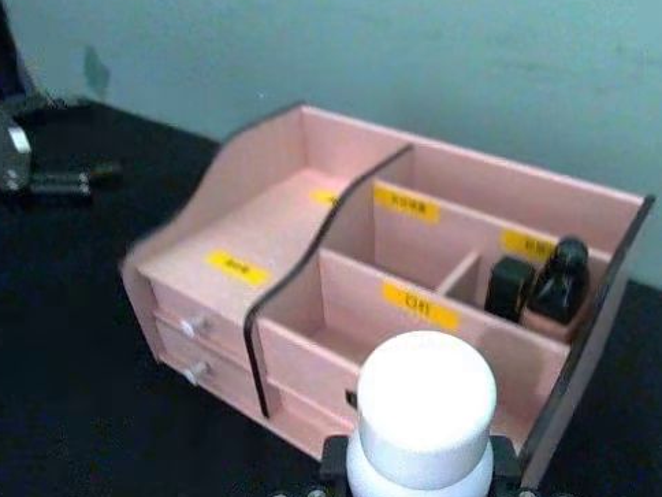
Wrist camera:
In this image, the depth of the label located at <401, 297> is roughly 30.8cm.
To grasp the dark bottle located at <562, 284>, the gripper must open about 2.4cm.
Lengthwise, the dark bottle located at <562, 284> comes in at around 4.1cm.
